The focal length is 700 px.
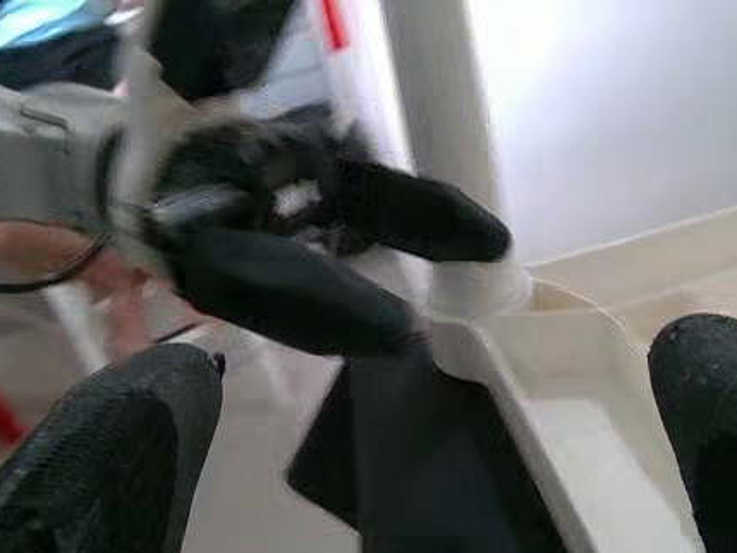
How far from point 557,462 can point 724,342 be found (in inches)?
7.75

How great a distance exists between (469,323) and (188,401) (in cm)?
25.6

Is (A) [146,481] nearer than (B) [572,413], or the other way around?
(A) [146,481]

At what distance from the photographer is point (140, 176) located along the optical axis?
0.740 ft

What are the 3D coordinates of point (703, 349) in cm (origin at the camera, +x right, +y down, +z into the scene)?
(4.2, 0.9, 8.5)

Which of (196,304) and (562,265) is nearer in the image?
(196,304)

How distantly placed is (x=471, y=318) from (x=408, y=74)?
4.93 inches

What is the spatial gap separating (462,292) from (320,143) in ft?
0.358

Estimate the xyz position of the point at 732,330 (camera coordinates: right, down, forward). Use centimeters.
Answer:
(4.7, 0.7, 8.9)

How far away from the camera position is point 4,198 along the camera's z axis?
11.12 inches

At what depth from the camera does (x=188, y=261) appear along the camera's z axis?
0.204 metres

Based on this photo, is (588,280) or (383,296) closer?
(383,296)

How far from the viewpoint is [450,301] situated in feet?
1.097

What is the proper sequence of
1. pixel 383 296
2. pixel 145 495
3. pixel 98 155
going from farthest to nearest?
1. pixel 98 155
2. pixel 383 296
3. pixel 145 495

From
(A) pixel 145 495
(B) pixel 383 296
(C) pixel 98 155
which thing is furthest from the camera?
(C) pixel 98 155

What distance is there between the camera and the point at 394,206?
279 mm

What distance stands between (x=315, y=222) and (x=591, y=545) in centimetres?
14.7

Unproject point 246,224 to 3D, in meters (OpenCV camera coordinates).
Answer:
(-0.040, -0.017, 0.227)

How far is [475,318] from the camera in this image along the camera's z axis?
0.332 meters

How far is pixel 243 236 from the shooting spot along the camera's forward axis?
20.3 cm

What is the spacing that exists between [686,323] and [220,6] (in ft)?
0.521

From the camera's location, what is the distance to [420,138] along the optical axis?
35.8 cm

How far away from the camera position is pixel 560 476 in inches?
10.22
